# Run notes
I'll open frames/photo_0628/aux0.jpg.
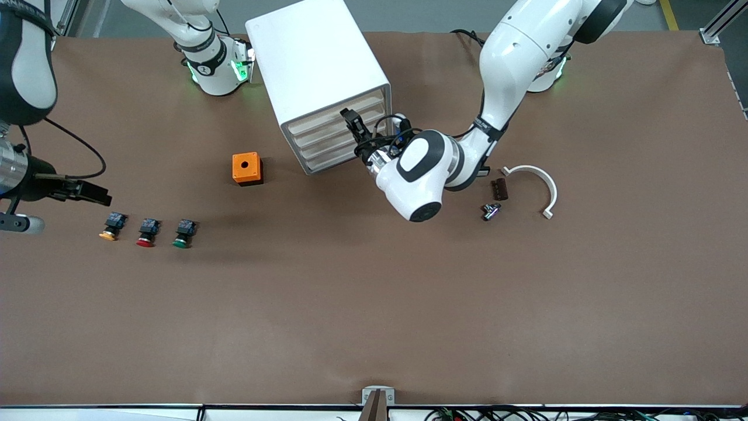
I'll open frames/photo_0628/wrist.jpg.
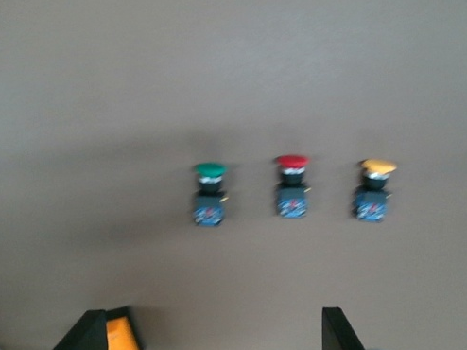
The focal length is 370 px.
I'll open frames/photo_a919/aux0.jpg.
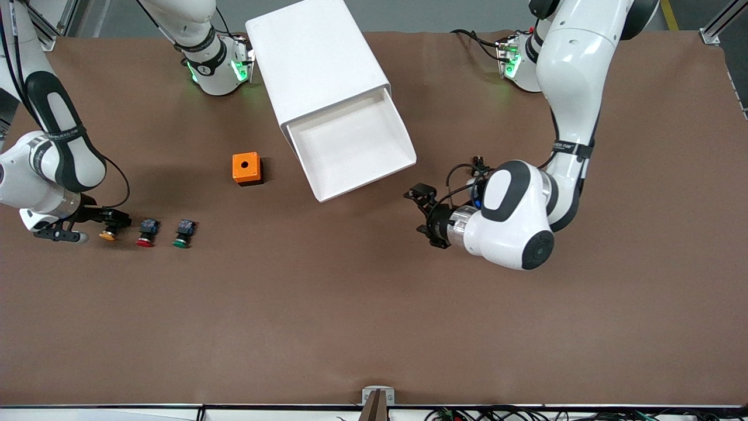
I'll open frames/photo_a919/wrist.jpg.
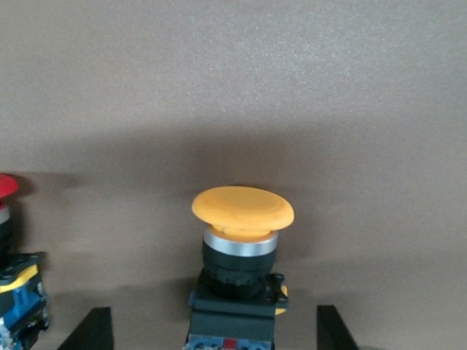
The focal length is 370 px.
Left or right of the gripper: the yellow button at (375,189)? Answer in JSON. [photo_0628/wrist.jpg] {"estimate": "right"}
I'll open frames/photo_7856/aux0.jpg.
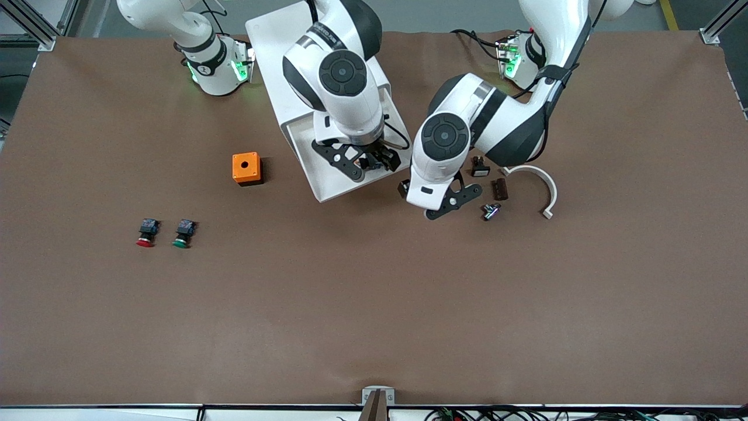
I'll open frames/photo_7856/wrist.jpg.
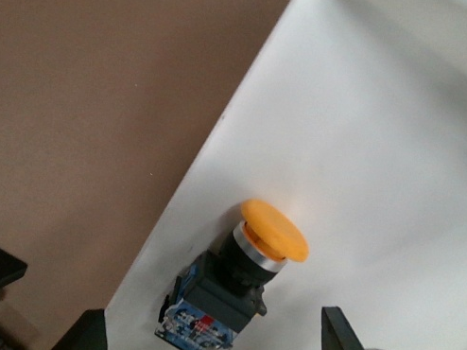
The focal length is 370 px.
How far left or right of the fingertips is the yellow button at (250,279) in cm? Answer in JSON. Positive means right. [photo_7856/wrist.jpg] {"right_cm": 1.7}
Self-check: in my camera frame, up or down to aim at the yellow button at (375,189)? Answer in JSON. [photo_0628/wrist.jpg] {"estimate": "up"}
